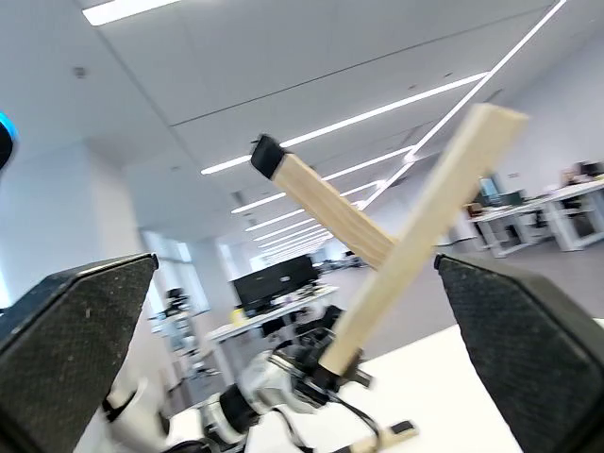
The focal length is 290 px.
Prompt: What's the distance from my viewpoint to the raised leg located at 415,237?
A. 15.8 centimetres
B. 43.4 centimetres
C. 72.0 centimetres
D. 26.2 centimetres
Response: D

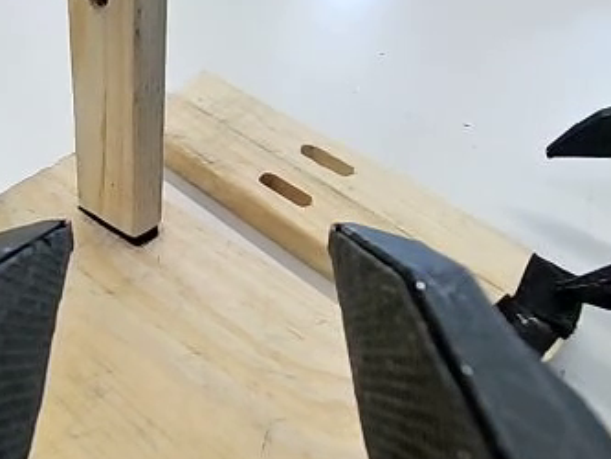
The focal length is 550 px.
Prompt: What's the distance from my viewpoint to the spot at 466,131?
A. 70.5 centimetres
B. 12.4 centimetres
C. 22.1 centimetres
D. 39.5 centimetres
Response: D

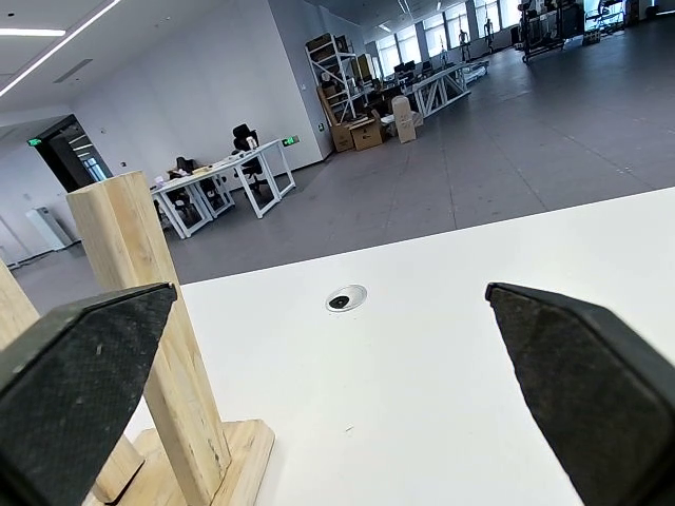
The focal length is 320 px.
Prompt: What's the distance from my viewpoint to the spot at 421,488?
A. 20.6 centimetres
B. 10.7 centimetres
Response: A

